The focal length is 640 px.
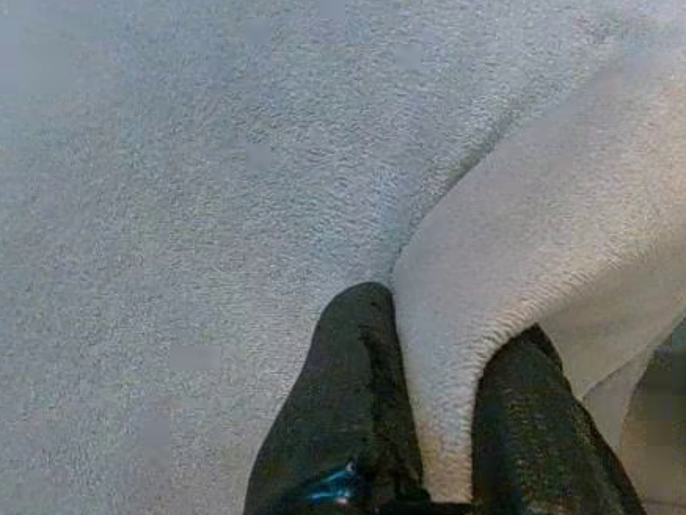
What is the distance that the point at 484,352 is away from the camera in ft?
0.22

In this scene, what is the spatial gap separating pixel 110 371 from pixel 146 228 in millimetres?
24

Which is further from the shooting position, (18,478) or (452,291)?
(18,478)

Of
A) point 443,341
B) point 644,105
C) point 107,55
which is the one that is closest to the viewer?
point 443,341

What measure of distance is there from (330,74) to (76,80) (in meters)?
0.05

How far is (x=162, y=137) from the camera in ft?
0.37

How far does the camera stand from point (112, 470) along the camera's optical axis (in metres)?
0.10

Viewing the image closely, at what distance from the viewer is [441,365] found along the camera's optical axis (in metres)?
0.07

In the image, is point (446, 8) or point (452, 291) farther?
point (446, 8)

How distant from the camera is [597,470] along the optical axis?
0.194 ft

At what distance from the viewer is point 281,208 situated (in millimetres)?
106

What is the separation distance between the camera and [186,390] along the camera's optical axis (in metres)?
0.10

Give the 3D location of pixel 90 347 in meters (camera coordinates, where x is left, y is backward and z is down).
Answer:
(0.041, -0.104, 0.015)

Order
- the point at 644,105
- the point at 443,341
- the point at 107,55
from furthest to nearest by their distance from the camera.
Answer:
1. the point at 107,55
2. the point at 644,105
3. the point at 443,341

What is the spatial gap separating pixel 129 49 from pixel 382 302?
73mm

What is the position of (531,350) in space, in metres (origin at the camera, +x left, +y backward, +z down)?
(-0.021, -0.068, 0.010)

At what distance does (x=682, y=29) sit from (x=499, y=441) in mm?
82

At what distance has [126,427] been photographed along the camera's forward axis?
100mm

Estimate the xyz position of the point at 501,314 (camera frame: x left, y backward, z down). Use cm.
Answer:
(-1.7, -6.9, 0.6)

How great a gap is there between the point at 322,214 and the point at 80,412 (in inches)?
1.94

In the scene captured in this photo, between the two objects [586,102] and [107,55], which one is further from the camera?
[107,55]

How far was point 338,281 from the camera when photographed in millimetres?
102
